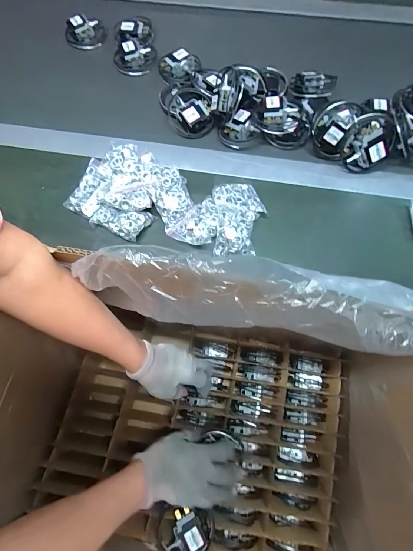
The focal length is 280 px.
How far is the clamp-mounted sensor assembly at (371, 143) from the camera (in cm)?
45.3
